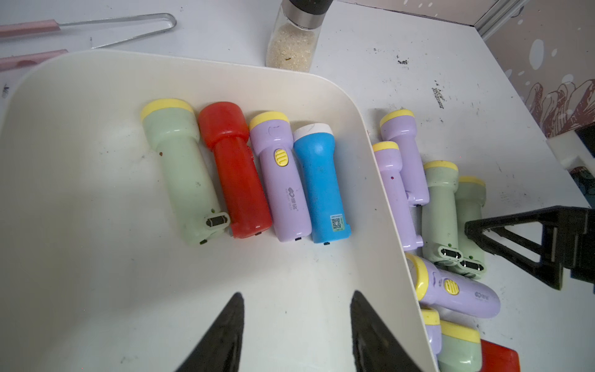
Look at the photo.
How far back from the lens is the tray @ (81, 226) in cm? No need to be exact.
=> 17 centimeters
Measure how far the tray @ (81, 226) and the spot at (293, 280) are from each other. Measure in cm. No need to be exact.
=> 19 centimeters
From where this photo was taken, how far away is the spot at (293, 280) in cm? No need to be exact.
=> 21 centimeters
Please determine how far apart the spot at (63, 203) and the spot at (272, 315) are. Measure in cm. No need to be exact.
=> 20 centimeters
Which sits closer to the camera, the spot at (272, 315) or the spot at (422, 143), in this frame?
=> The spot at (272, 315)
